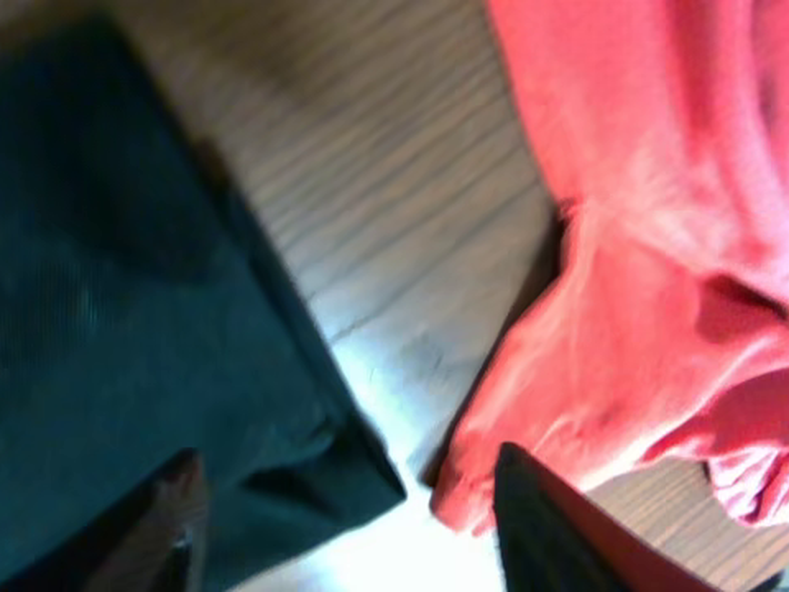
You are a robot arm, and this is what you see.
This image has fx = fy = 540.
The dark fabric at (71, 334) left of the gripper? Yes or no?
Yes
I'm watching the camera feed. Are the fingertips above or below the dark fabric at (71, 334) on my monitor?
Below
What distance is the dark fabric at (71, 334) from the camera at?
14.8 cm
